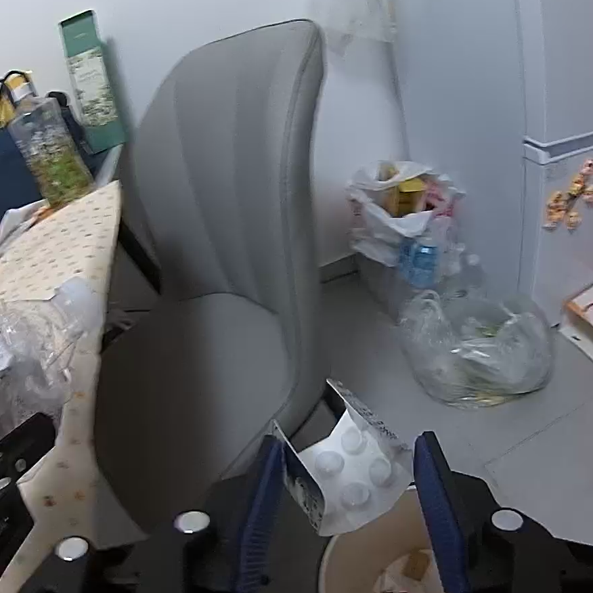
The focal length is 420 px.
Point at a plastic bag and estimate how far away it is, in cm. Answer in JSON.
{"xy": [474, 350], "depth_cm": 89.1}
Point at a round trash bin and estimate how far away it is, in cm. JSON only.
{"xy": [354, 558], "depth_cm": 51.2}
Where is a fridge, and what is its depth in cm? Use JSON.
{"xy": [568, 63], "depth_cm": 56.7}
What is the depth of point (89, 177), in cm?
56.3
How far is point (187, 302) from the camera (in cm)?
78.5
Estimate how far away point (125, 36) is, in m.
0.69
